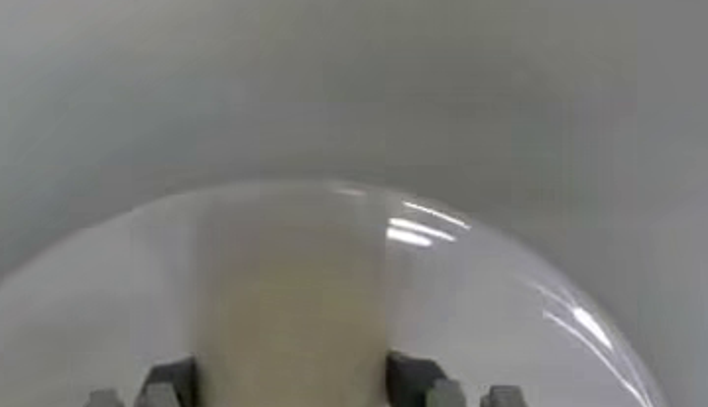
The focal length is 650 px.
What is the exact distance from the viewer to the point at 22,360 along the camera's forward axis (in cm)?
20.7

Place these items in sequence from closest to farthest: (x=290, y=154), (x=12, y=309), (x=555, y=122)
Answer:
(x=12, y=309) < (x=290, y=154) < (x=555, y=122)

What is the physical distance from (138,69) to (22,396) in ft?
0.406

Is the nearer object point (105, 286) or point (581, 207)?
point (105, 286)

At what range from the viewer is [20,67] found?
0.728 feet

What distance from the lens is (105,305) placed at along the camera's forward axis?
0.695 ft

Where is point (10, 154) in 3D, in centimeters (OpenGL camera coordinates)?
(-12.5, 1.8, -22.2)

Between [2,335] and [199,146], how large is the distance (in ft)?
0.312

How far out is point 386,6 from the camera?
249 mm

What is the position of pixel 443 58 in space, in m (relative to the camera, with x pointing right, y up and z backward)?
(0.033, 0.055, -0.255)

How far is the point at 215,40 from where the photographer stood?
0.776 ft

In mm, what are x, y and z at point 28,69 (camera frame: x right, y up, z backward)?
(-118, 49, -223)

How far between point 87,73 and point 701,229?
248mm

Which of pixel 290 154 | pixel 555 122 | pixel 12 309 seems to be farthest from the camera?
pixel 555 122

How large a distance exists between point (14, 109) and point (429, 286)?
164 millimetres

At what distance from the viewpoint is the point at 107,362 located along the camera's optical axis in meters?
0.218

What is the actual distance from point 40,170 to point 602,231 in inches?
8.59

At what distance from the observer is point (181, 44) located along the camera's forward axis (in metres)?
0.234

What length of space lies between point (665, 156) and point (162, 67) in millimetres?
200

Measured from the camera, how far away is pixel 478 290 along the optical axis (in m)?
0.240

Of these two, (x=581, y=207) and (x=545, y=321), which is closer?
(x=545, y=321)

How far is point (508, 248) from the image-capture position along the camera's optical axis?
23.5cm
